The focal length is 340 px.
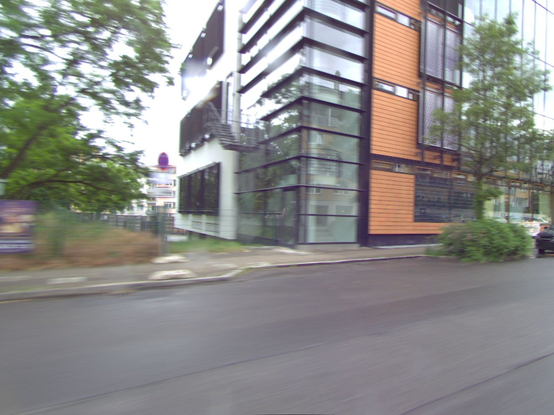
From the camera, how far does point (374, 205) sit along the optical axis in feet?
47.6

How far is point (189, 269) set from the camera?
8.81 metres

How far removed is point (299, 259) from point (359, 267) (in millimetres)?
1821

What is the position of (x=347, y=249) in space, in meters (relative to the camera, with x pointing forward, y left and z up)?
(13.46, -2.83, -1.60)

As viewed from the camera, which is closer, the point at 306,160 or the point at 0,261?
the point at 0,261

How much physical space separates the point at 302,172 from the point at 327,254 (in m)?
4.67

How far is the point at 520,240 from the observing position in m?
11.6

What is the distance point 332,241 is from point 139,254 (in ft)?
23.3

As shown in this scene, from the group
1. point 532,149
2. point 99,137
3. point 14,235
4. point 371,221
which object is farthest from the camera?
point 99,137

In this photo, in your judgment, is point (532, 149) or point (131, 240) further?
point (532, 149)

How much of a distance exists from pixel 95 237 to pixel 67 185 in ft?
38.1

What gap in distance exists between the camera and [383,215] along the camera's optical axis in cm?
1474

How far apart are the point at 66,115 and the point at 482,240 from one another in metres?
18.4

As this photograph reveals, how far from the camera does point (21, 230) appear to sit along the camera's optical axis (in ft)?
27.4

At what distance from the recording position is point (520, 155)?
12037 millimetres

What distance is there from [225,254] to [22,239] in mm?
5266

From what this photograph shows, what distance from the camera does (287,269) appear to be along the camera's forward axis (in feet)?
31.1

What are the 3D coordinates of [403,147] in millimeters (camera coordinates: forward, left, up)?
(15299, -5815, 2641)

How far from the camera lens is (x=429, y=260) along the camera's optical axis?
432 inches

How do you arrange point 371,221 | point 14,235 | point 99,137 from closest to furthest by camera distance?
point 14,235 → point 371,221 → point 99,137

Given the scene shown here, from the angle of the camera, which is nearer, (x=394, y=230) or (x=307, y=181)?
(x=307, y=181)

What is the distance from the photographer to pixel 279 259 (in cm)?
1050

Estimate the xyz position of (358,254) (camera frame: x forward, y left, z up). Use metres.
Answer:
(11.92, -2.89, -1.58)
